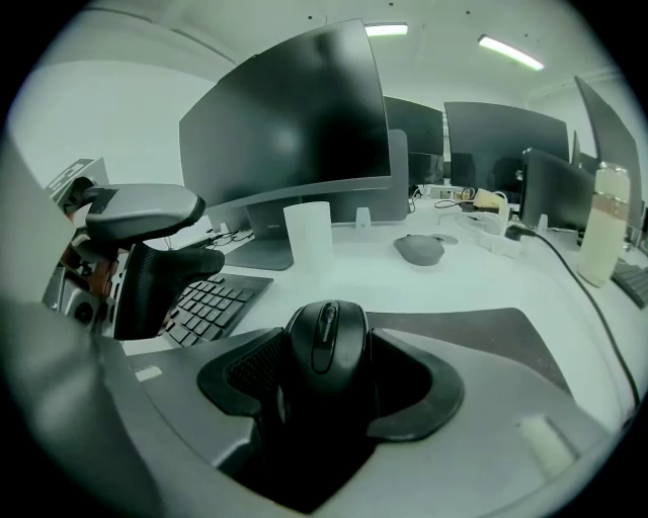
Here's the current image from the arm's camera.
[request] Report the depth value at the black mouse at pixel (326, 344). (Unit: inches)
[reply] 4 inches
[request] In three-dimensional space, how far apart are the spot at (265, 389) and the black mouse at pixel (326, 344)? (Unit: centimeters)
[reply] 5 centimeters
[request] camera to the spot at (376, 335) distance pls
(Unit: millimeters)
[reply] 95 millimeters
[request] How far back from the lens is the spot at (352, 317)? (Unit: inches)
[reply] 4 inches
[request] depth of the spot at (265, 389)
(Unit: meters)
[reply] 0.08 meters
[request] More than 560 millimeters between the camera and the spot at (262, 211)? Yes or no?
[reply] no
